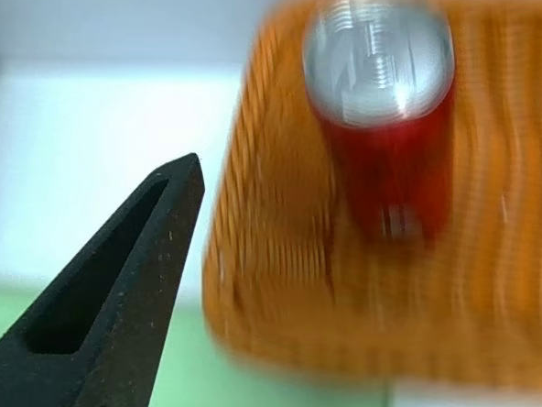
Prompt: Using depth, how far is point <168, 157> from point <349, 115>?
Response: 22.6 centimetres.

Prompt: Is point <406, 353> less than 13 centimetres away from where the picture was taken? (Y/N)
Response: N.

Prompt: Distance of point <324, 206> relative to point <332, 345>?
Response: 11.9 centimetres.

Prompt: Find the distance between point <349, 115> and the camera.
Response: 22.3 centimetres.

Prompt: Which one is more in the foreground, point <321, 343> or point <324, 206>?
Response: Point <321, 343>.

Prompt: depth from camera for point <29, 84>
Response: 48.5 centimetres.

